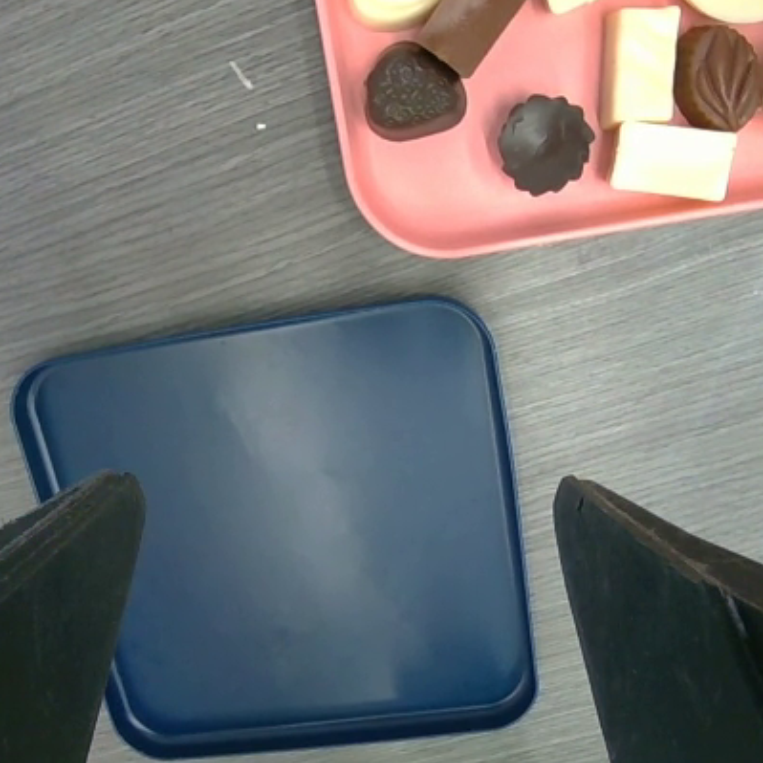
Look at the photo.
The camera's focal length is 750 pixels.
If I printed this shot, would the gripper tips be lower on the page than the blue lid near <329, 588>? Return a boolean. False.
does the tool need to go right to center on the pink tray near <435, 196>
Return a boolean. true
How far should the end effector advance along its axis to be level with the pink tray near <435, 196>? Still 13.7 cm.
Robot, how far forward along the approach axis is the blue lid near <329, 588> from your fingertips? I'd say 5.6 cm.
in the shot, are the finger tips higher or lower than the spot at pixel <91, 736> In the shot, the finger tips appear higher than the spot at pixel <91, 736>.
